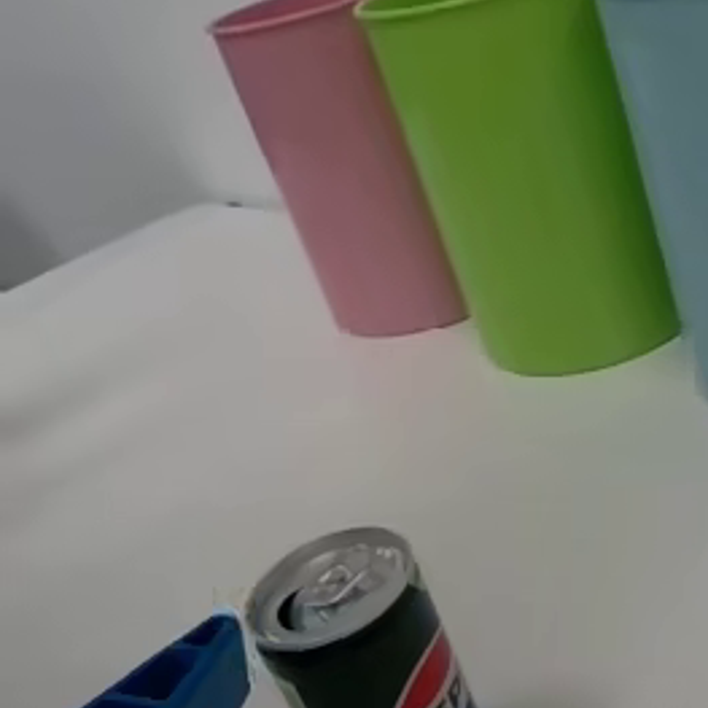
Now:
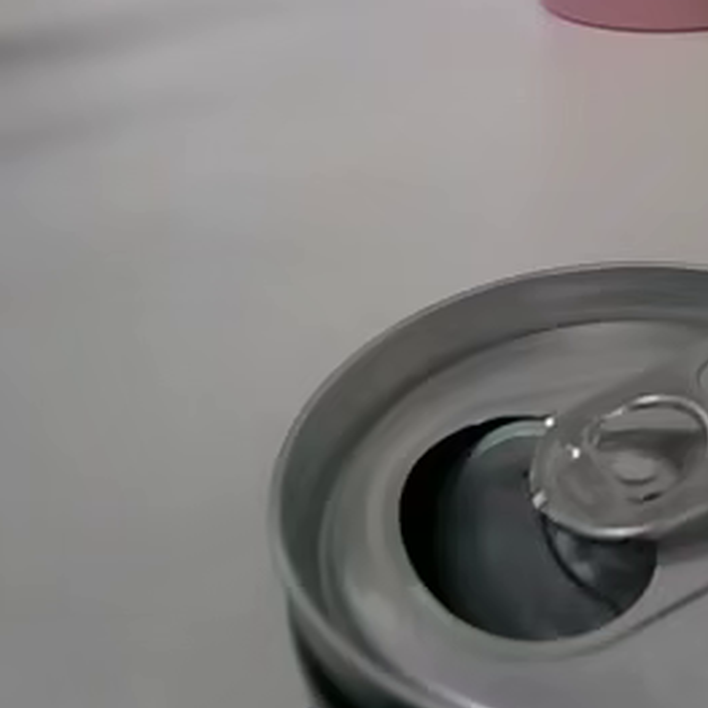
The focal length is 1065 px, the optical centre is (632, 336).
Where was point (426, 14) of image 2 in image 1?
[257, 350]
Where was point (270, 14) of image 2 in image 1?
[147, 371]
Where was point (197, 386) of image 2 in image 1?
[166, 626]
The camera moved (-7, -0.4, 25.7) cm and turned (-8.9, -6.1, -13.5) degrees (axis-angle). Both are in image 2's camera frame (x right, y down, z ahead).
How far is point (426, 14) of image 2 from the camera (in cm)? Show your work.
Match in image 1: (257, 350)
Lens distortion: small
With the camera's turn undone = (257, 350) rotated by (8.9, 6.1, 13.5) degrees = (401, 113)
Disparity in y = 113 − 14 = 99 px
Pixels from centre = 113 − 336 = -223 px
Depth = (focal length × move down − pixels from centre × move ahead) / disparity = (1065 × (-0.4) − (-223) × 25.7) / 99 = (-426 − (-5731.1)) / 99 = 5305.1 / 99 = 53.6 cm
